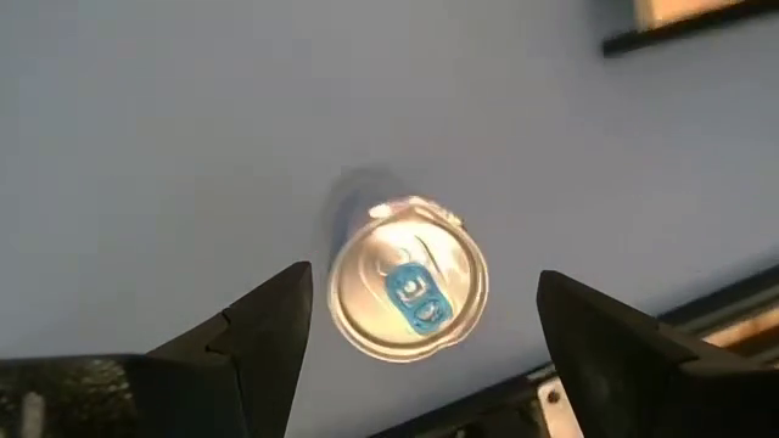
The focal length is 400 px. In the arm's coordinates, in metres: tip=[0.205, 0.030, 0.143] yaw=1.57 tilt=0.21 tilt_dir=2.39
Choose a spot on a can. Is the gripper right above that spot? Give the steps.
Can: pixel (407, 293)
Going straight down, the gripper lands at: (423, 274)
Offset right in the picture ≈ -0.005 m
Offset up in the picture ≈ -0.006 m
Picture right, in the arm's axes = (cos(yaw), sin(yaw)) = (cos(1.57), sin(1.57)) = (0.001, 1.000)
Picture up, in the arm's axes = (-sin(yaw), cos(yaw)) = (-1.000, 0.001)
Move = offset right × picture right + offset up × picture up = -0.005 × (0.001, 1.000) + (-0.006) × (-1.000, 0.001) = (0.006, -0.005) m
New position = tip + move = (0.205, 0.030) + (0.006, -0.005) = (0.211, 0.025) m
Length of the move = √(0.006² + (-0.005)²) = 0.008 m
Lined up (within 0.02 m)? 0.008 < 0.02, so yes
